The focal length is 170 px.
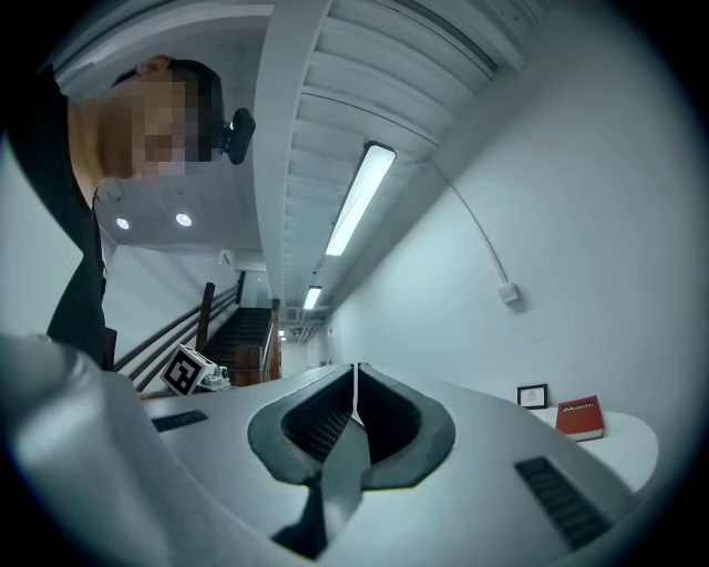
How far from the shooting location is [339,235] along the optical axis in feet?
4.934

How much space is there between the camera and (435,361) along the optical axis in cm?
111.0

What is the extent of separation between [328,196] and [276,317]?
7.715ft

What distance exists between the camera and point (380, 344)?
1854 mm

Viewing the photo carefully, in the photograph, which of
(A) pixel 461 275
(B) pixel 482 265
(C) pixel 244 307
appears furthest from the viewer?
(C) pixel 244 307

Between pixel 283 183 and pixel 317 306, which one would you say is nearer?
pixel 283 183

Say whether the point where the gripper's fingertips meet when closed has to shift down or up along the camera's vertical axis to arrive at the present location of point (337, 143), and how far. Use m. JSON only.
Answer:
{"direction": "up", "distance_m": 1.113}

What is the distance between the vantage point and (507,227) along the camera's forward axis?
0.688 m

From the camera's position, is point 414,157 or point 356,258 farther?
point 356,258

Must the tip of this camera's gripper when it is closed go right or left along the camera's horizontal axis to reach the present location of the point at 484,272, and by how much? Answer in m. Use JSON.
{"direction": "right", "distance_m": 0.753}

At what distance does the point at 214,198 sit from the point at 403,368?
14.607 ft

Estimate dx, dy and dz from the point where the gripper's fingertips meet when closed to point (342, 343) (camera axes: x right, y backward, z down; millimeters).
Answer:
(-237, -2978, 1127)

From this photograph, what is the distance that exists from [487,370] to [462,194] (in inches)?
43.96

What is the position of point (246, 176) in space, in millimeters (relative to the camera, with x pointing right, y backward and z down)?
(-2027, -2480, -1966)

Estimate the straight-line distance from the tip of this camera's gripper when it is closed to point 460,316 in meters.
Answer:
1.108

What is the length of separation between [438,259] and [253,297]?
435.4 centimetres

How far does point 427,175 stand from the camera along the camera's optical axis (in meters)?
1.245

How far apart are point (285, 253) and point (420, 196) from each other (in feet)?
5.865

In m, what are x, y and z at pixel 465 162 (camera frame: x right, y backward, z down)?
(0.762, -0.884, -0.831)

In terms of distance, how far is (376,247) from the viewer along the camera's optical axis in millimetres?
2060

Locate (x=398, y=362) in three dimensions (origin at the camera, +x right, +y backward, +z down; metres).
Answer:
(0.419, -1.525, 0.791)

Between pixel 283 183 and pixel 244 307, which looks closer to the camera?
pixel 283 183

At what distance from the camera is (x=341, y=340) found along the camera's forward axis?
316.6cm

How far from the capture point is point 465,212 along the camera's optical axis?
935mm

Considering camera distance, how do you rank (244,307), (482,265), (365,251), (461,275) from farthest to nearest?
(244,307) > (365,251) > (461,275) > (482,265)

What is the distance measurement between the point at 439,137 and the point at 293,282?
2.956 m

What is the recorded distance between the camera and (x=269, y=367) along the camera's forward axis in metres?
2.392
